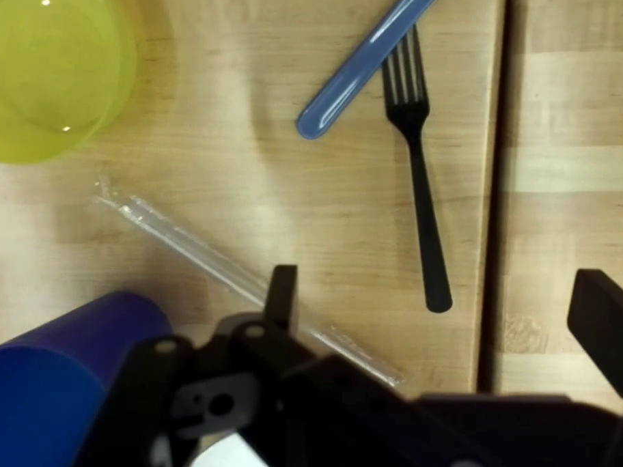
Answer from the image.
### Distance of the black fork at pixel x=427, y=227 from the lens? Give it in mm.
277 mm.

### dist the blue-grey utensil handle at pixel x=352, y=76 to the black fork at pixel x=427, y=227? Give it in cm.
9.5 cm.

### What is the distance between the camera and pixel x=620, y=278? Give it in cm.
29.7 cm.

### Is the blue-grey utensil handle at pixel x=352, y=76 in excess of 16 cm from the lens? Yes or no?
Yes.

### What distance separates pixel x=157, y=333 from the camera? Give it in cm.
31.4 cm.

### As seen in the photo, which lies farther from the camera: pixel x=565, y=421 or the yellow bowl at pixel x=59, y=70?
The yellow bowl at pixel x=59, y=70.

